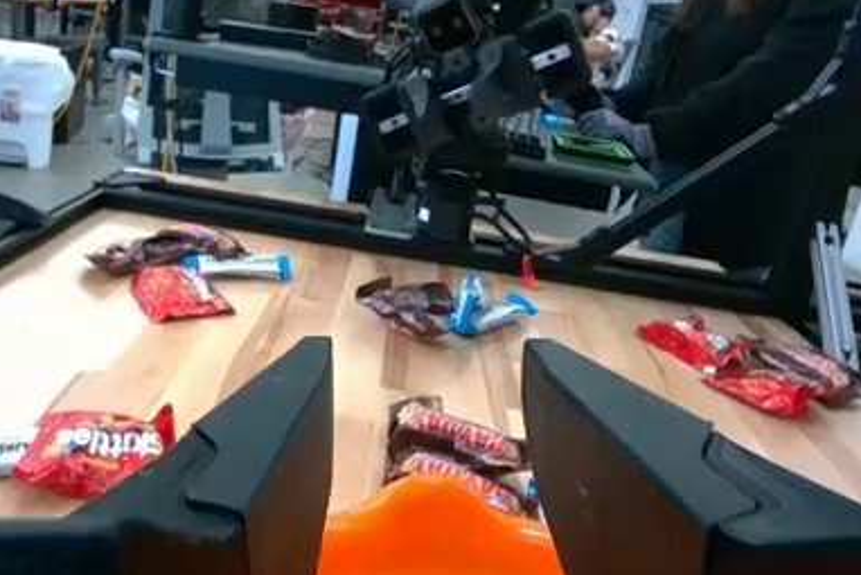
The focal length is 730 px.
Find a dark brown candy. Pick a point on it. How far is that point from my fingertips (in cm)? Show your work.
Where the fingertips would meet: at (432, 369), depth ≈ 11.0 cm
Dark brown candy: at (161, 249), depth ≈ 64.0 cm
Ahead = object depth - fingertip depth = 64.0 - 11.0 = 53.0 cm
Right of the fingertips ≈ -18.8 cm
Down from the fingertips ≈ -1.3 cm
Total distance = √(ahead² + right² + down²) = √(53.0² + (-18.8)² + (-1.3)²) = 56.3 cm
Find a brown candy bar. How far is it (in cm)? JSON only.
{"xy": [427, 429], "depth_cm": 41.4}
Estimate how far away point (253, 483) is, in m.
0.063
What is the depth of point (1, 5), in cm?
441.0
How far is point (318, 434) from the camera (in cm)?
8.6
